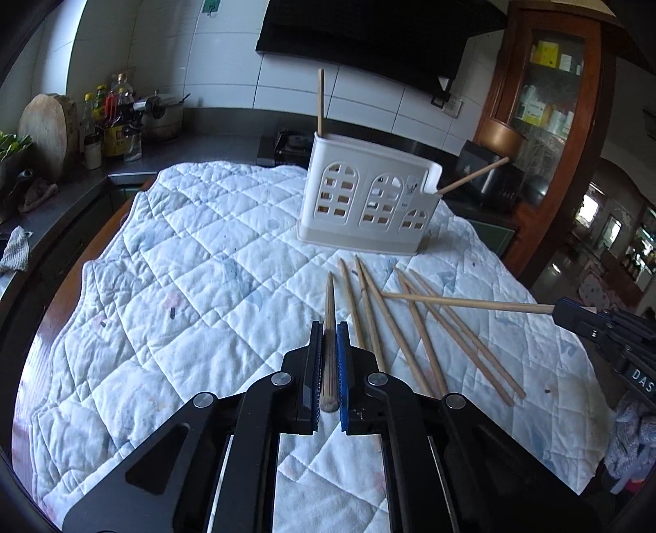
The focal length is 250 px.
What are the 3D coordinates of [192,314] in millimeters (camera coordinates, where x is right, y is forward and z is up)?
(-133, 213, -47)

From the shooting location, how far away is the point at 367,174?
292mm

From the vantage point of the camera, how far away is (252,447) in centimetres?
5.0

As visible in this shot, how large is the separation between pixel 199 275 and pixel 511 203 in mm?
1192

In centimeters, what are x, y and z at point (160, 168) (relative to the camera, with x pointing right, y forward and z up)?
(-45.4, 52.7, 25.9)

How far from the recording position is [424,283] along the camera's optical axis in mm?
333

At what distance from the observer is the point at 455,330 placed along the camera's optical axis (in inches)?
10.89

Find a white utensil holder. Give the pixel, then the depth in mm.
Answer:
(369,205), 321 mm

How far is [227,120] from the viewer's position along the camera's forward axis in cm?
87.5

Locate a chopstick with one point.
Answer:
[329,328]

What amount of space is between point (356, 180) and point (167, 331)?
0.27 meters

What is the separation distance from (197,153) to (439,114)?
3.710 feet

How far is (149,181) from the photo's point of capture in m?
0.43

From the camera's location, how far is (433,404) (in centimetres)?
7.1

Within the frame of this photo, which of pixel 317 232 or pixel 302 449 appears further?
pixel 317 232

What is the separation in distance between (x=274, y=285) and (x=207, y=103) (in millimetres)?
1011

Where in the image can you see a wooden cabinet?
(545, 103)

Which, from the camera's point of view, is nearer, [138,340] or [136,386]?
[136,386]

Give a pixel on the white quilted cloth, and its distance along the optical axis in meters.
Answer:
(185, 287), 0.236 meters

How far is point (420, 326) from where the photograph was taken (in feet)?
0.86
